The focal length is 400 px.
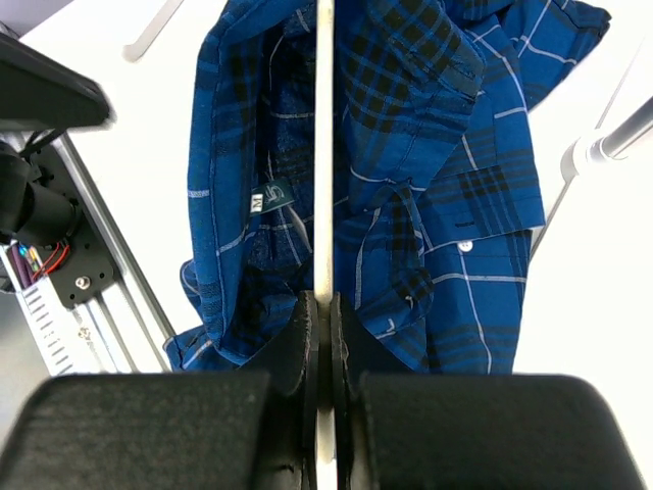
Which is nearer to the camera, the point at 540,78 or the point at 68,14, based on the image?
the point at 540,78

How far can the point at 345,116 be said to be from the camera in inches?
8.75

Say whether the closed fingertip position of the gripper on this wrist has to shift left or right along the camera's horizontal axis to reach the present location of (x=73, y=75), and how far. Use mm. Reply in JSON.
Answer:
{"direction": "left", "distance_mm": 64}

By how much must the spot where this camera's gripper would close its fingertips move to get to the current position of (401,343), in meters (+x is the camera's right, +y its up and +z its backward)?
(0.045, -0.038, -0.094)

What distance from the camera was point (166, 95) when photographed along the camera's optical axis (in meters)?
0.470

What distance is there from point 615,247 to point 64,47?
26.50 inches

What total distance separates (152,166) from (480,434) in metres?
0.488

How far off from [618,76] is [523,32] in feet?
0.375

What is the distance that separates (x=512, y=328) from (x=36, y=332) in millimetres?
482

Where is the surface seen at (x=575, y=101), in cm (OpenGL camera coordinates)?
(25.0, 15.1, -40.3)

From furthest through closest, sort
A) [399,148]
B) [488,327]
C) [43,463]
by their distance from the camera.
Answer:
1. [488,327]
2. [399,148]
3. [43,463]

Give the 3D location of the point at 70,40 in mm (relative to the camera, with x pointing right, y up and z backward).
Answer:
(-332, 268, -505)

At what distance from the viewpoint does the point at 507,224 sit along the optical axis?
32.3 cm

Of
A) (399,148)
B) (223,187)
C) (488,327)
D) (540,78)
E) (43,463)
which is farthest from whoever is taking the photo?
(540,78)

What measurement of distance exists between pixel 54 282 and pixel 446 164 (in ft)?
1.398

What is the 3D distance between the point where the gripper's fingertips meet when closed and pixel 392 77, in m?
0.121

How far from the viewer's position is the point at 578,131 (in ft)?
1.305

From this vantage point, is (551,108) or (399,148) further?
(551,108)

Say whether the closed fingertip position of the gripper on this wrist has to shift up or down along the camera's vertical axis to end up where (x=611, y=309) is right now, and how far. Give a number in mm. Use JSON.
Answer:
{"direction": "down", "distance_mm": 36}

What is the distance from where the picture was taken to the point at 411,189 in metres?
0.262

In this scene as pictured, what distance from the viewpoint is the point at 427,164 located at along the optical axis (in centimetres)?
24.8

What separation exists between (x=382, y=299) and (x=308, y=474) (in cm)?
18.2

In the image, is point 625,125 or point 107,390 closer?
point 107,390

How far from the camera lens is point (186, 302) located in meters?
0.419

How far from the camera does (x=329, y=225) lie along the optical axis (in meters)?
0.142

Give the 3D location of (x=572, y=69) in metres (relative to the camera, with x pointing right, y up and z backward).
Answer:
(0.235, 0.174, -0.383)

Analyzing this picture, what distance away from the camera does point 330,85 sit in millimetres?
152
